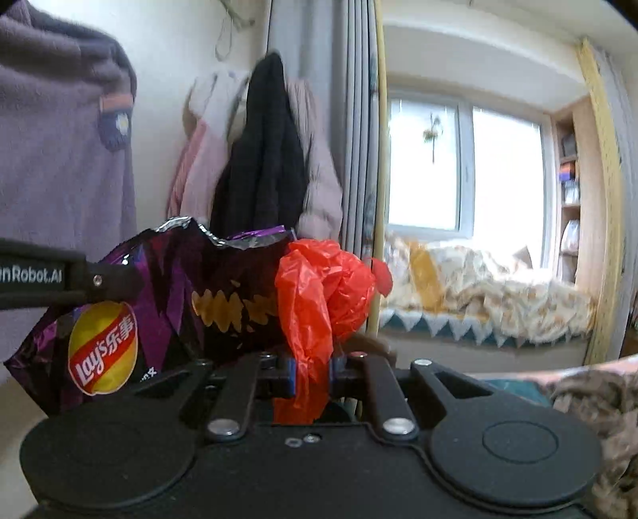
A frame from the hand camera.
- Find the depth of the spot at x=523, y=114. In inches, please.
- 69.8 inches
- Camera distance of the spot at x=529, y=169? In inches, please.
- 73.6 inches
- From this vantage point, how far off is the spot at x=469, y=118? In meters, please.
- 1.878 meters
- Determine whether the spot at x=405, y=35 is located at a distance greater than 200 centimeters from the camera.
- no
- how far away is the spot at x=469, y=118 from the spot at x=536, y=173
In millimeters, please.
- 742 millimeters
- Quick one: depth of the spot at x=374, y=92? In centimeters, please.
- 116.5 centimeters
